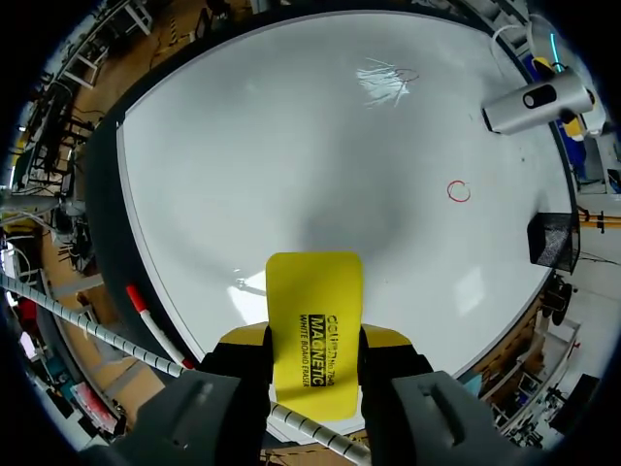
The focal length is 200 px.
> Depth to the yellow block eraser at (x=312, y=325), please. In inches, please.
3.6 inches
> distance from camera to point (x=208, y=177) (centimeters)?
17.4 centimeters
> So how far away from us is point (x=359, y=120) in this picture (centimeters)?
17.6 centimeters
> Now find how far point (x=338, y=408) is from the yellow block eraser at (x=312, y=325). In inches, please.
2.3 inches
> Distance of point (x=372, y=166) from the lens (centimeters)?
18.0 centimeters
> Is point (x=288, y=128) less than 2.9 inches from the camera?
no
